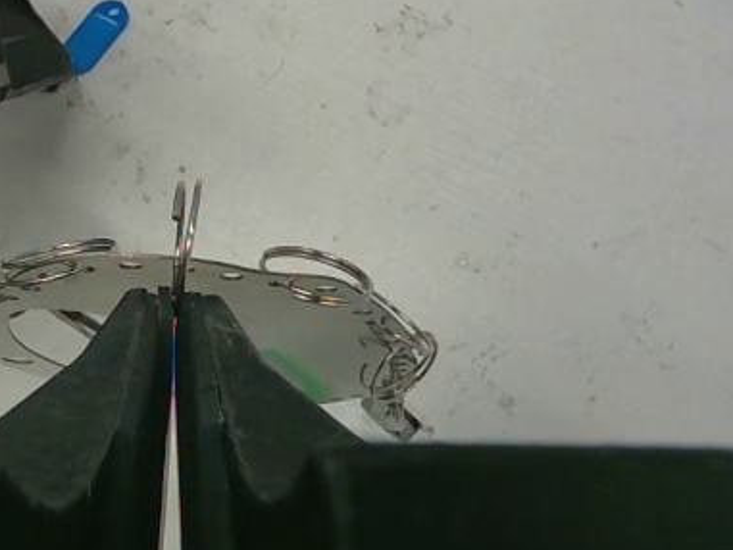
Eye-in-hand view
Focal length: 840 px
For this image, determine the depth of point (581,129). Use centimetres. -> 41.3cm.
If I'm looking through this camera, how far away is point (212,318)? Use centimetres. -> 12.4cm.
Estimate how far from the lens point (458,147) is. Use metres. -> 0.407m.
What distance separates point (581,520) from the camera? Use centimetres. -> 3.6cm.
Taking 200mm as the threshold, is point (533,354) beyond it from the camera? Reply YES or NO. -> YES.
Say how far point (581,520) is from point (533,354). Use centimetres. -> 35.1cm.
